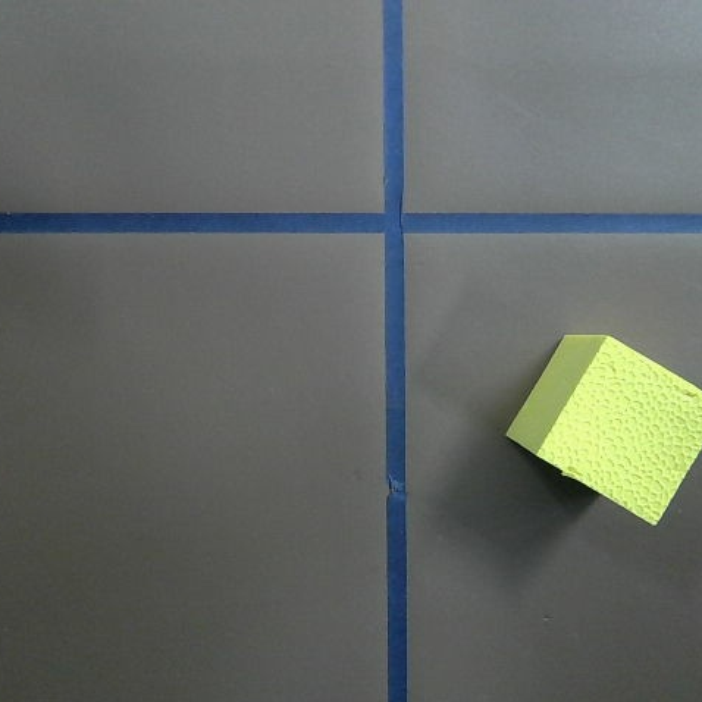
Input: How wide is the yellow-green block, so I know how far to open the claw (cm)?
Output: Something like 7.6 centimeters.
